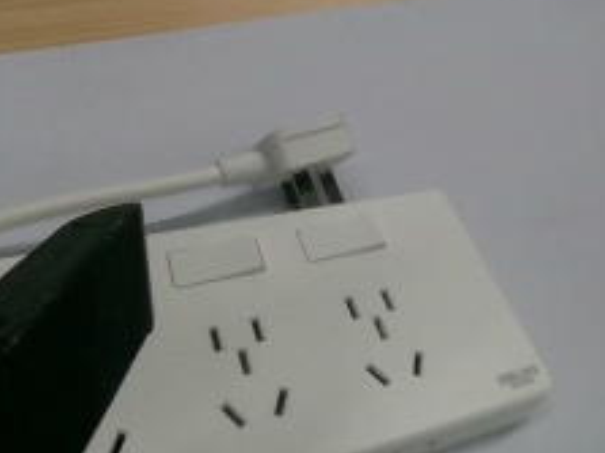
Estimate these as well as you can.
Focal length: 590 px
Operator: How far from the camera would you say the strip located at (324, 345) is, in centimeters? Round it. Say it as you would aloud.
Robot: eighteen centimetres
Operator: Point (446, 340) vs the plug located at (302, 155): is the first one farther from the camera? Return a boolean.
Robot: false
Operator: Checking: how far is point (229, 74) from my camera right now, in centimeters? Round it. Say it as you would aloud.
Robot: twenty-nine centimetres
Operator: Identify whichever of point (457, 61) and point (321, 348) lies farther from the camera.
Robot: point (457, 61)
